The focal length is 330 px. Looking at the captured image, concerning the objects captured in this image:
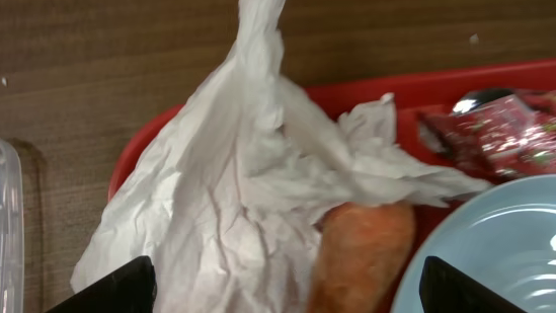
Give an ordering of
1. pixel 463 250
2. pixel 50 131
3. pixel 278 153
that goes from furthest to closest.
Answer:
pixel 50 131 → pixel 463 250 → pixel 278 153

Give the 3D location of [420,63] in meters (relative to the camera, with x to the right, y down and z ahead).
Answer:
(0.084, -0.055, 0.190)

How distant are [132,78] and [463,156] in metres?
0.185

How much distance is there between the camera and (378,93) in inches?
6.74

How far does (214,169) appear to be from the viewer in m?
0.142

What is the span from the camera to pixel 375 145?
15.0 centimetres

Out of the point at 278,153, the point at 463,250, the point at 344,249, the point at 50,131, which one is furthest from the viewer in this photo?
the point at 50,131

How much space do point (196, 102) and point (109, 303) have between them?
3.18 inches

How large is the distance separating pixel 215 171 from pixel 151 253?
0.044m

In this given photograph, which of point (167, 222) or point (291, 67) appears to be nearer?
point (167, 222)

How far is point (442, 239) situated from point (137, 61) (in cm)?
18.9

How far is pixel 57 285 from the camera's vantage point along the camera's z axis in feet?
0.547

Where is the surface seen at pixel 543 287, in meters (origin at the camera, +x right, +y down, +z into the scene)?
(0.133, 0.066, 0.157)

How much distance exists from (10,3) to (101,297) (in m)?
0.219

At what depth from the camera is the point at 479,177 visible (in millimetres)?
164

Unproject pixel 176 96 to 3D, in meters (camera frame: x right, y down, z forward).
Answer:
(-0.057, -0.034, 0.188)

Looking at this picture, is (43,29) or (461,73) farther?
(43,29)

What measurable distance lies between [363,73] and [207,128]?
0.339ft

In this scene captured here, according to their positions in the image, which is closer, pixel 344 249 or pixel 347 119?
pixel 344 249

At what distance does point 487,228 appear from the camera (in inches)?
6.32

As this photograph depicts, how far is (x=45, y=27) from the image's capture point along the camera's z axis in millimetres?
200

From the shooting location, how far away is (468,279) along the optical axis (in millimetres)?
74

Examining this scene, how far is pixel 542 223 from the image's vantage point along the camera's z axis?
16.3 centimetres
